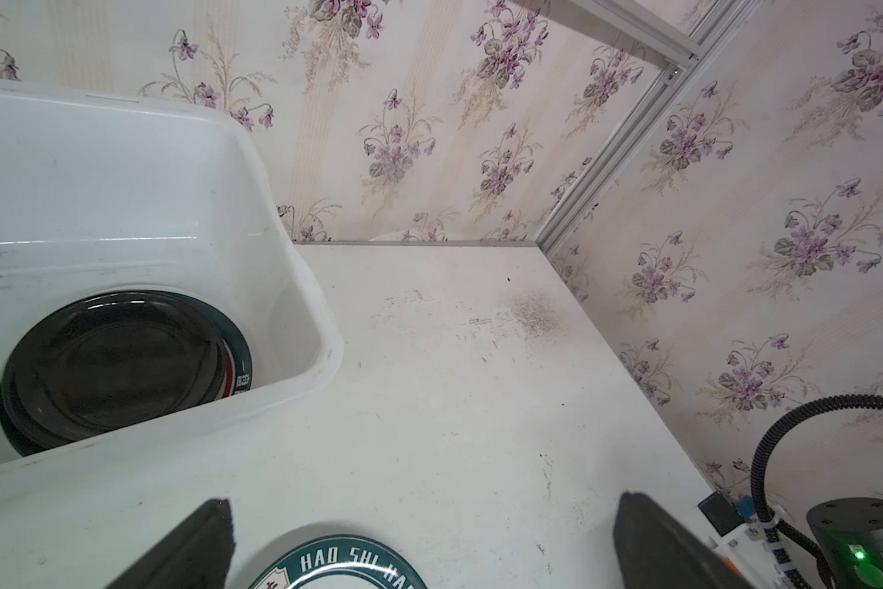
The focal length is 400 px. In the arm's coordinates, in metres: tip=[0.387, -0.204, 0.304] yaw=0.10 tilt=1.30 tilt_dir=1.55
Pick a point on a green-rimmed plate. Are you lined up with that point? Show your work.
Green-rimmed plate: pixel (241, 372)
Where the gripper would land, going straight down: below the image
Gap right in the image ≈ -0.082 m
Gap up in the image ≈ 0.193 m
Image right, in the arm's axes = (cos(yaw), sin(yaw)) = (cos(0.10), sin(0.10)) = (0.995, 0.100)
Image up, in the arm's axes = (-sin(yaw), cos(yaw)) = (-0.100, 0.995)
Move = gap right × image right + gap up × image up = -0.082 × (0.995, 0.100) + 0.193 × (-0.100, 0.995) = (-0.101, 0.184) m
Target = tip + move = (0.387, -0.204) + (-0.101, 0.184) = (0.286, -0.020) m
Distance to move = √((-0.101)² + 0.184²) = 0.210 m
Lined up (within 0.02 m)? 0.210 ≥ 0.02, so no
